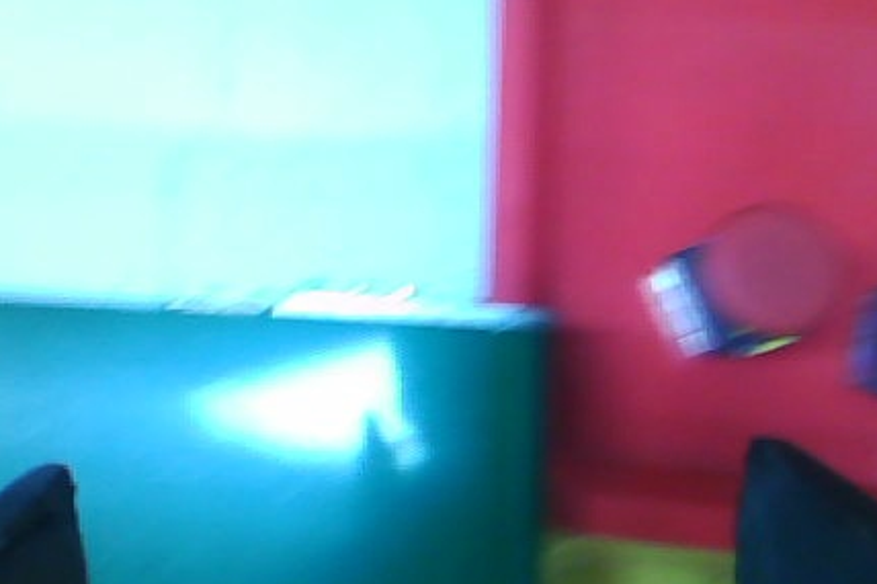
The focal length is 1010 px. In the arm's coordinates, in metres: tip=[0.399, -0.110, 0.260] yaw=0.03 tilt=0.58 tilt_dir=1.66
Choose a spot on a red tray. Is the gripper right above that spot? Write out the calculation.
Red tray: at (820, 27)
Where the gripper would land: (449, 499)
Error right in the image ≈ 0.139 m
Error up in the image ≈ 0.164 m
Image right, in the arm's axes = (cos(yaw), sin(yaw)) = (cos(0.03), sin(0.03)) = (1.000, 0.030)
Image up, in the arm's axes = (-sin(yaw), cos(yaw)) = (-0.030, 1.000)
Move = error right × image right + error up × image up = 0.139 × (1.000, 0.030) + 0.164 × (-0.030, 1.000) = (0.134, 0.168) m
Target = tip + move = (0.399, -0.110) + (0.134, 0.168) = (0.533, 0.058) m
Distance to move = √(0.134² + 0.168²) = 0.215 m
Lined up (within 0.02 m)? 0.215 ≥ 0.02, so no
